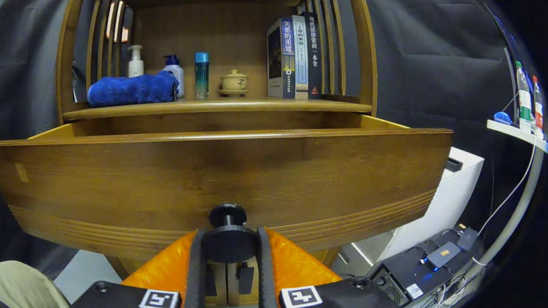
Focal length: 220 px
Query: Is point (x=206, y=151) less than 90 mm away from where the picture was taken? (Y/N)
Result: N
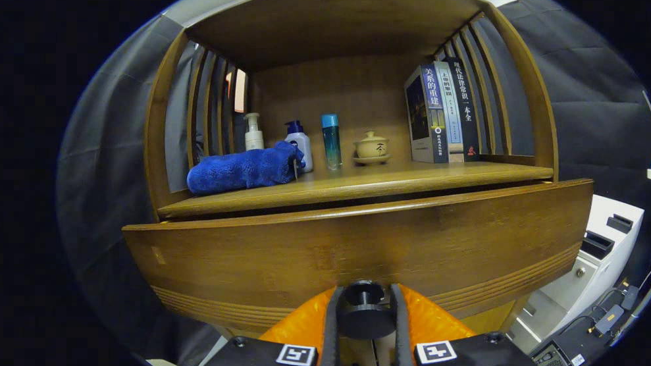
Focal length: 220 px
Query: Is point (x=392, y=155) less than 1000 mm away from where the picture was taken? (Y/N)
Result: Y
